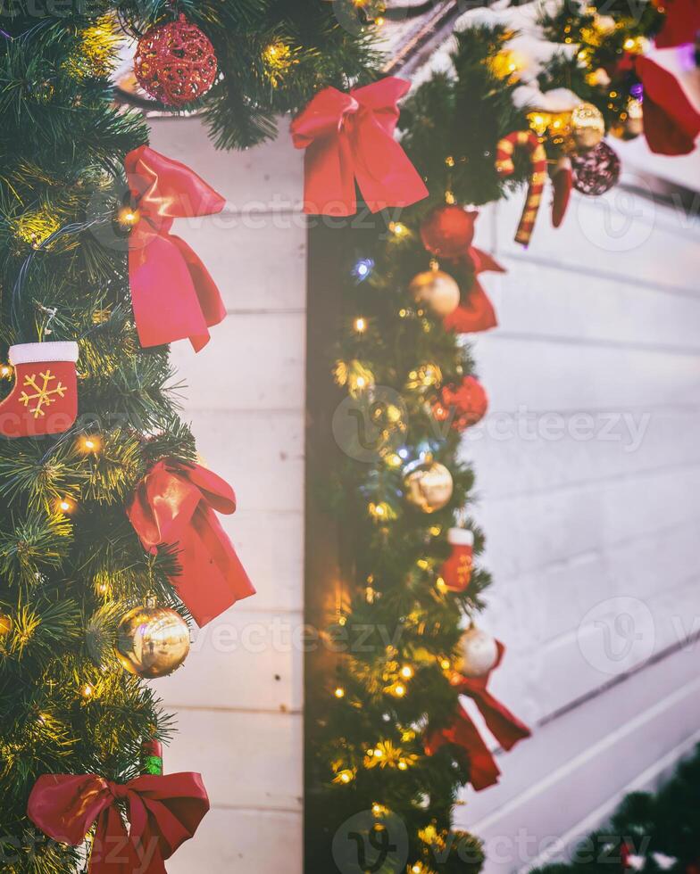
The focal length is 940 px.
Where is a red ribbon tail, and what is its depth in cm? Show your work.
Pixel: (202, 292)
Edge pixels: (178, 236), (208, 342)
Apparent size = √((208 − 178)² + (342 − 236)²) = 110 px
True size ≈ 10.9 cm
Depth = focal length × true size ÷ apparent size = 940 × 10.9 ÷ 110 = 93.1 cm
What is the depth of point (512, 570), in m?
1.60
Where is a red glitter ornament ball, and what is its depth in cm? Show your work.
Pixel: (175, 62)
Edge pixels: (170, 21), (181, 105)
Apparent size = √((181 − 170)² + (105 − 21)²) = 85 px
True size ≈ 8.0 cm
Depth = focal length × true size ÷ apparent size = 940 × 8.0 ÷ 85 = 88.5 cm
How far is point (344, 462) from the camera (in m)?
1.15
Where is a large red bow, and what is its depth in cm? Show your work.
Pixel: (169, 256)
Edge pixels: (158, 152), (178, 338)
Apparent size = √((178 − 158)² + (338 − 152)²) = 187 px
True size ≈ 17.4 cm
Depth = focal length × true size ÷ apparent size = 940 × 17.4 ÷ 187 = 87.5 cm
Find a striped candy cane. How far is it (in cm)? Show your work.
Pixel: (534, 178)
Edge pixels: (519, 130), (527, 244)
Apparent size = √((527 − 519)² + (244 − 130)²) = 114 px
True size ≈ 14.2 cm
Depth = focal length × true size ÷ apparent size = 940 × 14.2 ÷ 114 = 117.1 cm
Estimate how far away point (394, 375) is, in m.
1.14
